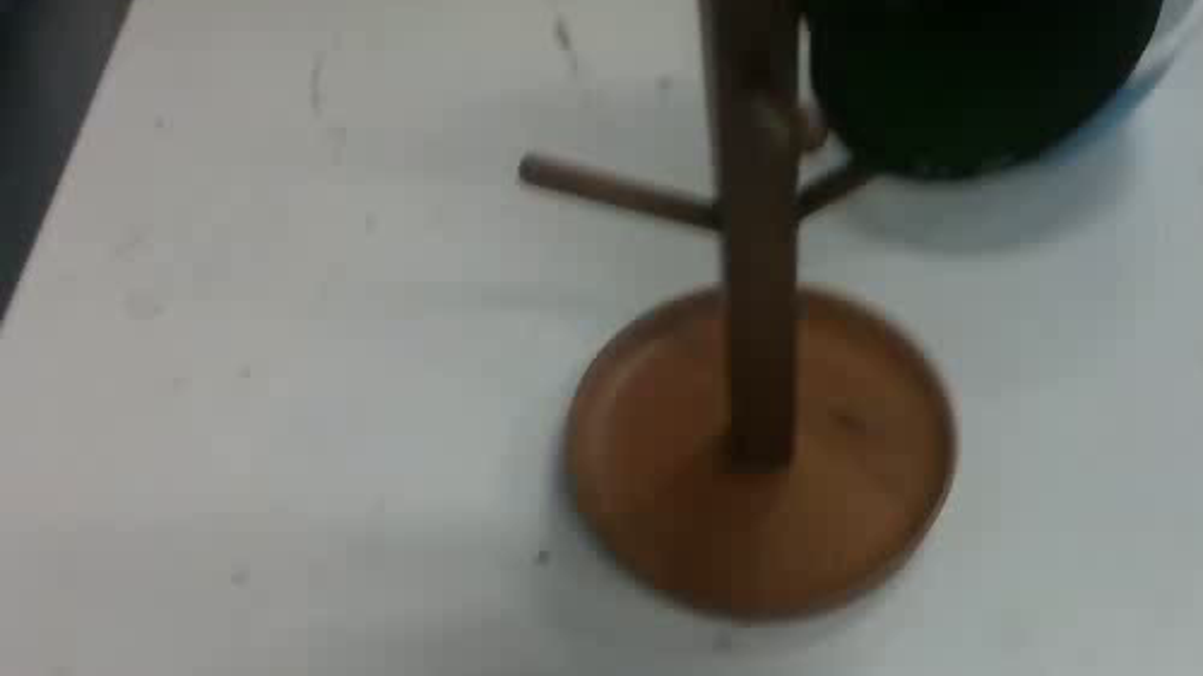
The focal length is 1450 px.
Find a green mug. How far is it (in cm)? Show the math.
Pixel: (978, 30)
Opposite edges: (812, 38), (1153, 38)
Span in pixels = 1153 − 812 = 341 px
True span ≈ 8.7 cm
Depth = focal length × true span / span in pixels = 1450 × 8.7 / 341 = 37.0 cm
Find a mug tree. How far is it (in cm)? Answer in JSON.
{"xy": [759, 414], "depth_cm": 52.6}
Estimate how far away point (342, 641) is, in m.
0.526
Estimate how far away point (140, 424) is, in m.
0.580
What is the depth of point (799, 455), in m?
0.558
